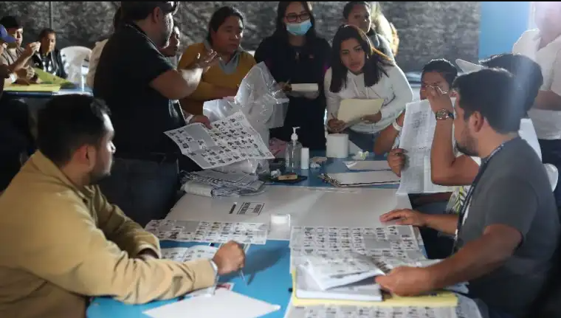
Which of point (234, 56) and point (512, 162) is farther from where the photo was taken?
point (234, 56)

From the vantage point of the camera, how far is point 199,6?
5391 millimetres

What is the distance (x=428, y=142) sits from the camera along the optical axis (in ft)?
6.43

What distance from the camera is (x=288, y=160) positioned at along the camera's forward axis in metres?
2.27

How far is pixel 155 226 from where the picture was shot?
1.54 metres

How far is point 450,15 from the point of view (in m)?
5.19

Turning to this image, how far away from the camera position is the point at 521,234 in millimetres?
1141

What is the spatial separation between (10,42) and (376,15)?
2260 millimetres

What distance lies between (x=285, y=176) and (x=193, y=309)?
1.03 metres

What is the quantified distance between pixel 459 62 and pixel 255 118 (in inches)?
32.6

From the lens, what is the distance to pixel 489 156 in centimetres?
130

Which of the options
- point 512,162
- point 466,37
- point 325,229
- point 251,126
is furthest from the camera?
point 466,37

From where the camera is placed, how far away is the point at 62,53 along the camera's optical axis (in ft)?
16.6

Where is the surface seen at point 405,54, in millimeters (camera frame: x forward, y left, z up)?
(5305, -1208, 1012)

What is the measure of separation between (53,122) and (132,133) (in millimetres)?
671

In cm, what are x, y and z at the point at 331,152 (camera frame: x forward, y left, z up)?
(240, -22, 3)

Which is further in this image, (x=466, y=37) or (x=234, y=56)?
(x=466, y=37)

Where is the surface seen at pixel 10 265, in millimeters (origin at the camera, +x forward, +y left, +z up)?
(1112, 546, -217)

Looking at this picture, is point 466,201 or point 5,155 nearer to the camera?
point 466,201

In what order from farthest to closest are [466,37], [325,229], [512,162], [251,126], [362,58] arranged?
[466,37], [362,58], [251,126], [325,229], [512,162]

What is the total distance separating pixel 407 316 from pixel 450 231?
610mm

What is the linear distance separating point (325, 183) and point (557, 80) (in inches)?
40.5

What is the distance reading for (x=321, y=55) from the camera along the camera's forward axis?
2811 millimetres
